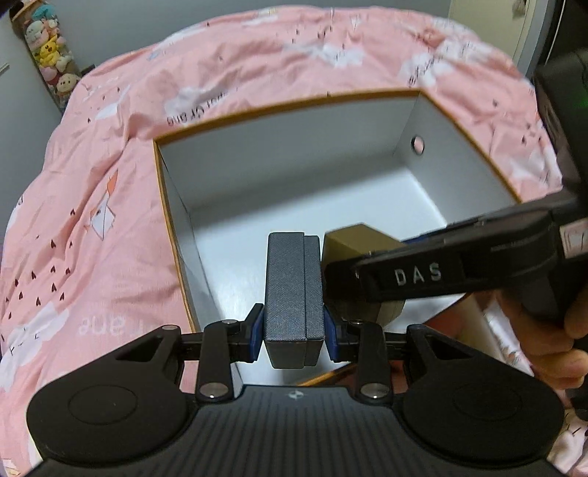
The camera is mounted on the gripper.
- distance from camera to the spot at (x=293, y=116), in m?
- 0.242 m
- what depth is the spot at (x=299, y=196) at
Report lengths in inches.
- 12.5 in
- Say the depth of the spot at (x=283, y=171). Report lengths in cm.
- 30.6 cm
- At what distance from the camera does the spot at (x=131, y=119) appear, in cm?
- 40.1 cm
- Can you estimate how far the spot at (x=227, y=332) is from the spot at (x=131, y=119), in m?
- 0.485 m
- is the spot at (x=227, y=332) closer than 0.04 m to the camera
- no
